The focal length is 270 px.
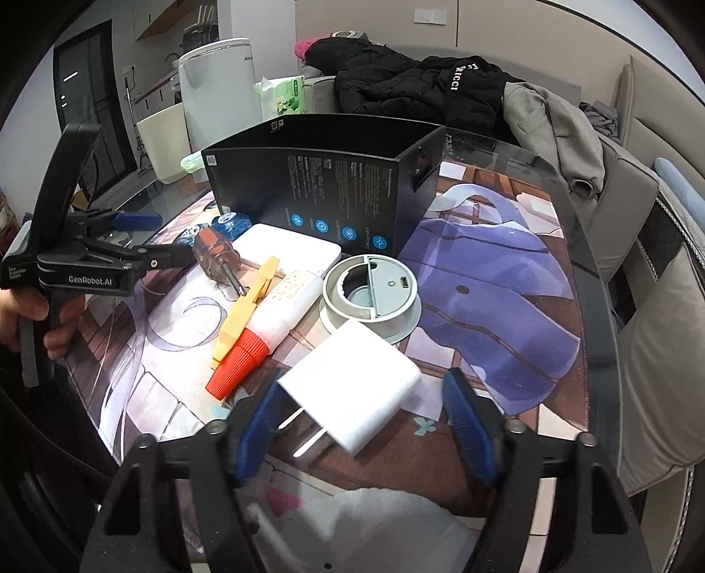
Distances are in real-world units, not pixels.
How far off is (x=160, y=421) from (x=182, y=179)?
15.98 inches

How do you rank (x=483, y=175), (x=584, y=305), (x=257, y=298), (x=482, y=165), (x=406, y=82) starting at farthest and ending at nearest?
1. (x=406, y=82)
2. (x=482, y=165)
3. (x=483, y=175)
4. (x=584, y=305)
5. (x=257, y=298)

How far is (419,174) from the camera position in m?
0.17

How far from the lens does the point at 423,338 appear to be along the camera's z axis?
142mm

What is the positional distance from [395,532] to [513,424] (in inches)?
2.57

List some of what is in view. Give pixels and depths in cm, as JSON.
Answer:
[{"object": "red-capped white tube", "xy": [265, 326], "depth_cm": 12.4}, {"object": "flat white box", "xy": [287, 249], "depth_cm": 18.2}, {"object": "white plug charger", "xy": [353, 388], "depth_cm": 9.7}]

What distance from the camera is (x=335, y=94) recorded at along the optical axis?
80.2 centimetres

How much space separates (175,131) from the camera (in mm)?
282

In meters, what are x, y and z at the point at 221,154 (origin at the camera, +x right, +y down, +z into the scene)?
(-0.111, -0.117, 0.165)

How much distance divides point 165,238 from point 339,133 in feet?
0.68

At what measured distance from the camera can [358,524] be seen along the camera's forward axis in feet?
0.27

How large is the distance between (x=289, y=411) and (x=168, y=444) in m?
0.06

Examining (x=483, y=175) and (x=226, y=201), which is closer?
(x=226, y=201)

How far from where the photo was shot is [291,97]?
0.40m

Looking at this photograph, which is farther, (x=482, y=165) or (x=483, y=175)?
(x=482, y=165)

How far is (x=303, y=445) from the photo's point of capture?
10.6 centimetres

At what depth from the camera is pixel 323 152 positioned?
135 millimetres

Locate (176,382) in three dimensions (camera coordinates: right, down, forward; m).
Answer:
(-0.107, 0.044, 0.122)
